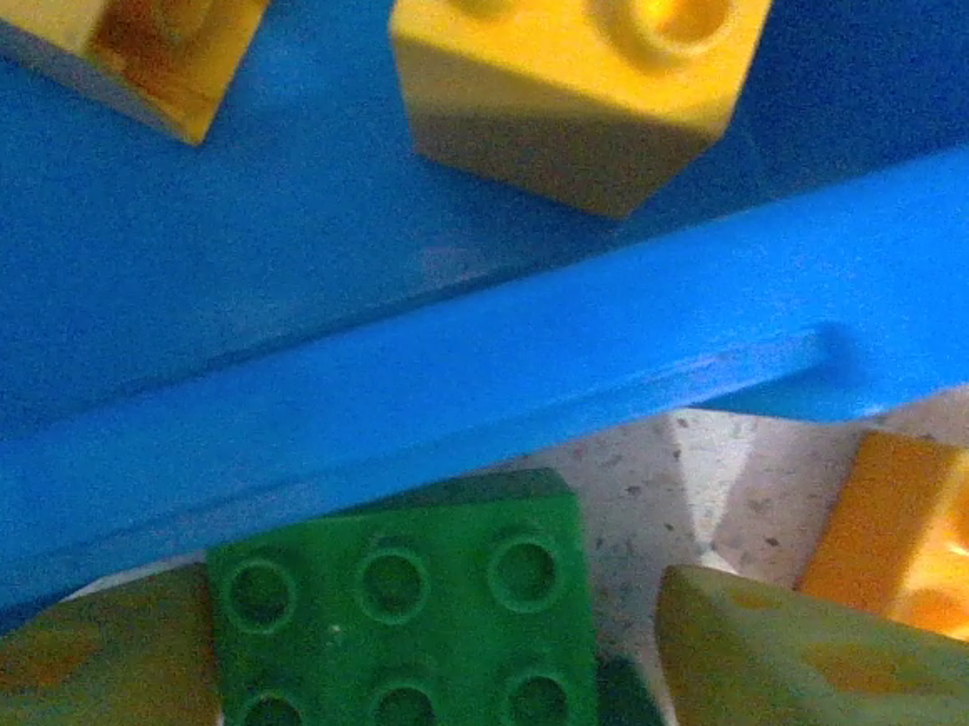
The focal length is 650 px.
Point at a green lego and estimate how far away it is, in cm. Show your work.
Pixel: (410, 630)
Endpoints: (216, 644), (588, 603)
Size in the image = √((588 - 216)² + (644 - 603)²) = 374 px
Real size ≈ 4.6 cm
Distance from the camera = focal length · real size / size in the image = 650 · 4.6 / 374 = 8.0 cm
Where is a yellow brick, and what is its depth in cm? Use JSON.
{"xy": [570, 82], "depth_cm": 5.8}
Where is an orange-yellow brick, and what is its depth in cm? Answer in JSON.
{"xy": [892, 553], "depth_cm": 8.3}
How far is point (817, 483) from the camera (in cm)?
9.8
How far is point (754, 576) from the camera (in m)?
0.098
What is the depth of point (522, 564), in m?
0.080
